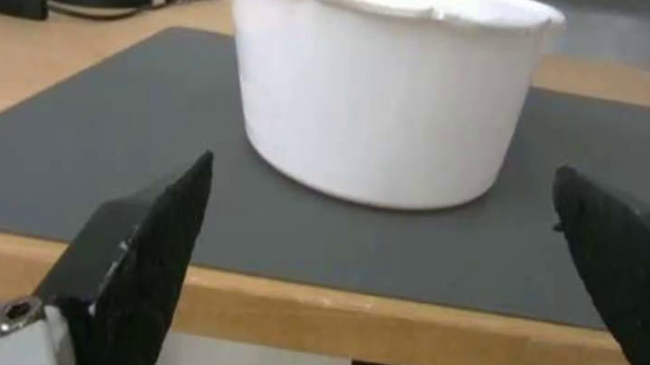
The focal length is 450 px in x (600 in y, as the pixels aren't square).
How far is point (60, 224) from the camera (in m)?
0.229
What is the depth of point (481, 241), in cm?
26.9
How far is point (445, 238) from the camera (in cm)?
26.6
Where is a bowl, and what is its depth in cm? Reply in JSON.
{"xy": [385, 96], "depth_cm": 24.1}
